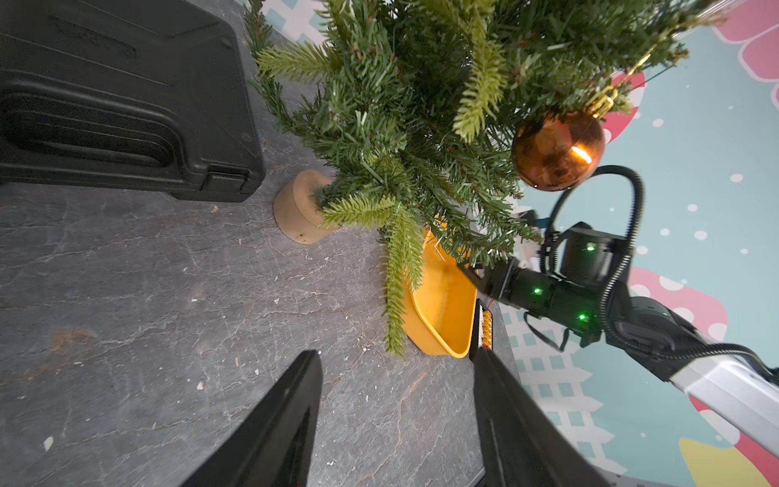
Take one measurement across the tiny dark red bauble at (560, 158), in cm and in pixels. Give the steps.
Actual span ≈ 3.7 cm
Edges: (551, 119), (567, 188)
Span in pixels = √((567 − 551)² + (188 − 119)²) = 71 px
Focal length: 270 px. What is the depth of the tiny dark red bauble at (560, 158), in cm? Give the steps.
Distance = focal length × actual span / span in pixels = 270 × 3.7 / 71 = 14.1 cm
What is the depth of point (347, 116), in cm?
15.9
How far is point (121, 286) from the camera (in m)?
0.213
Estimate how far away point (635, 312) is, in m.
0.313
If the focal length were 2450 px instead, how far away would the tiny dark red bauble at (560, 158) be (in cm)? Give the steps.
Distance = focal length × actual span / span in pixels = 2450 × 3.7 / 71 = 127.7 cm
